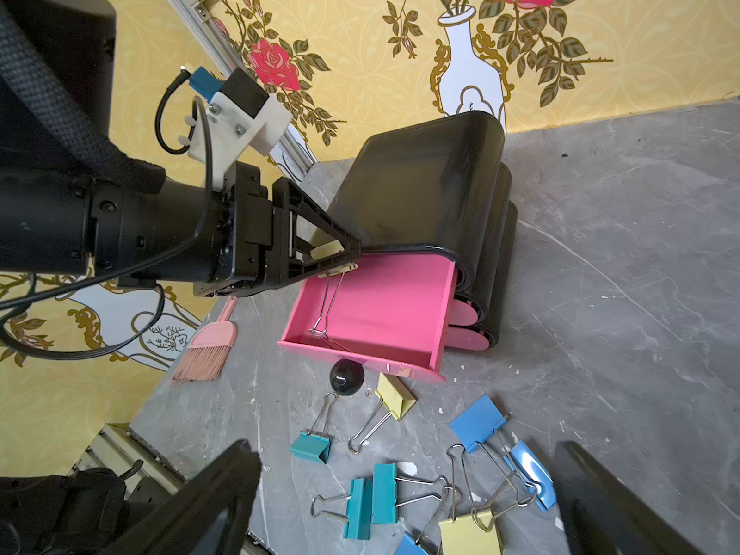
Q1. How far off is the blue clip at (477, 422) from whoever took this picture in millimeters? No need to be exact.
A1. 328

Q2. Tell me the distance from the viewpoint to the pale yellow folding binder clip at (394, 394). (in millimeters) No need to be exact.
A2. 380

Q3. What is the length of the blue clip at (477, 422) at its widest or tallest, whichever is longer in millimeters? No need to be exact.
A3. 50

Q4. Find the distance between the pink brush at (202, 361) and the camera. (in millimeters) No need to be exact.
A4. 576

